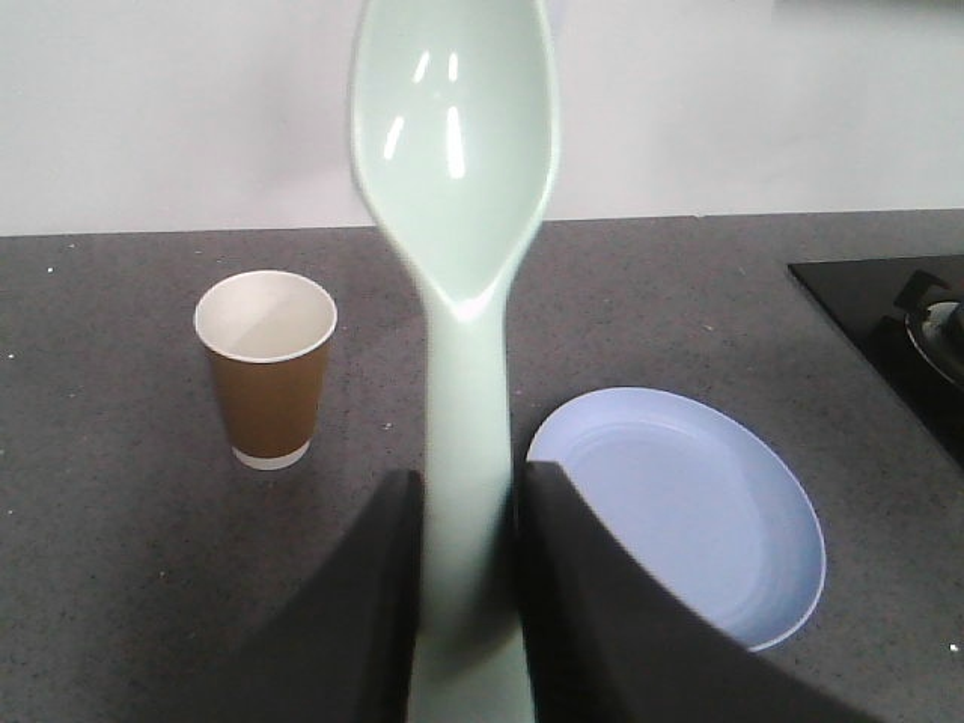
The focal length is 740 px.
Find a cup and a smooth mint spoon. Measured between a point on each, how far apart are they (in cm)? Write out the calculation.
Cup: pixel (262, 323), depth ≈ 54.0 cm
Smooth mint spoon: pixel (454, 89), depth ≈ 12.9 cm
Gap across the image ≈ 15.0 cm
Depth gap = 54.0 - 12.9 = 41.1 cm
Total distance = √(gap across the image² + depth gap²) = √(15.0² + 41.1²) = 43.8 cm
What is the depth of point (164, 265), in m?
0.702
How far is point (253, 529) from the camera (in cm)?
51.4
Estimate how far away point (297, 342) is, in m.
0.543
